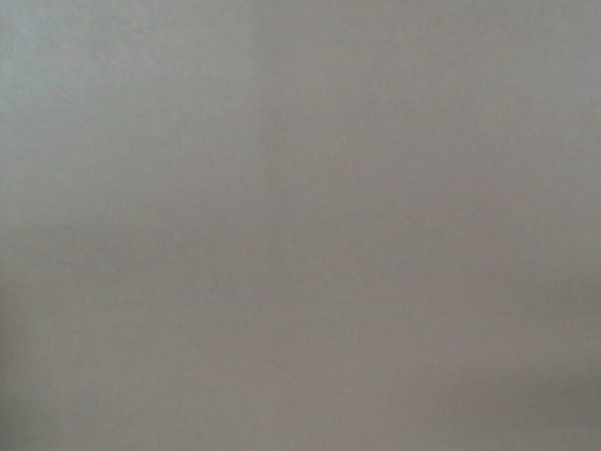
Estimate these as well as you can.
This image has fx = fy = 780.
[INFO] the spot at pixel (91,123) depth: 0.57 meters.
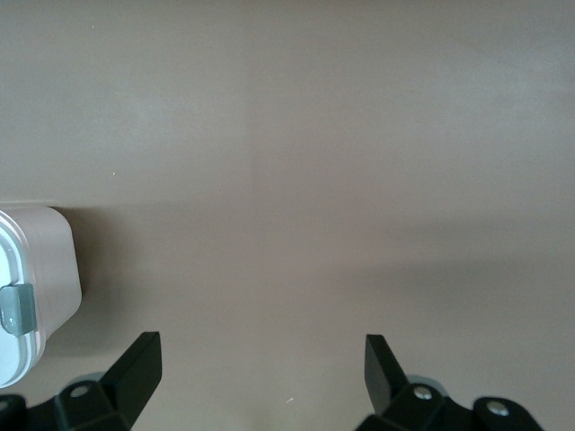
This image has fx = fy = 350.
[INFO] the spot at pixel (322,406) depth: 0.62 meters.
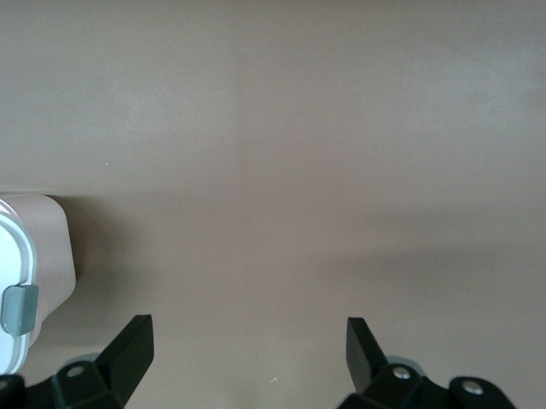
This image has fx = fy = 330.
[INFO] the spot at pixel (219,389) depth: 0.63 meters.
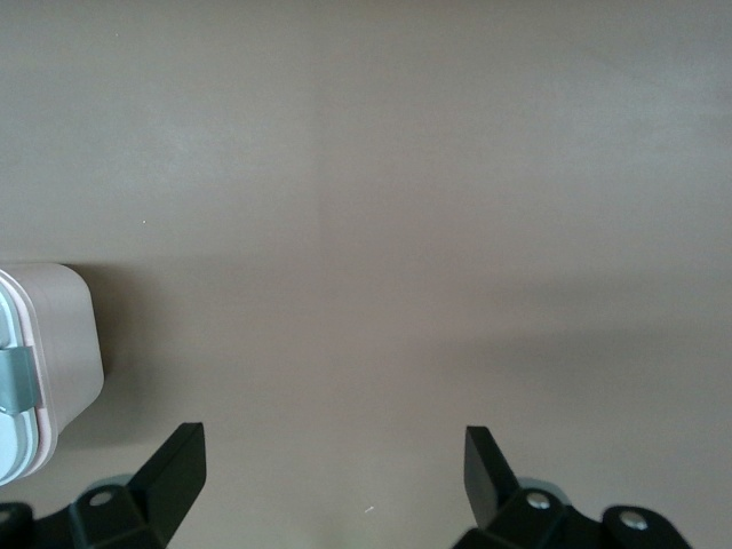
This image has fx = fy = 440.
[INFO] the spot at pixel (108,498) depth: 0.11 meters.
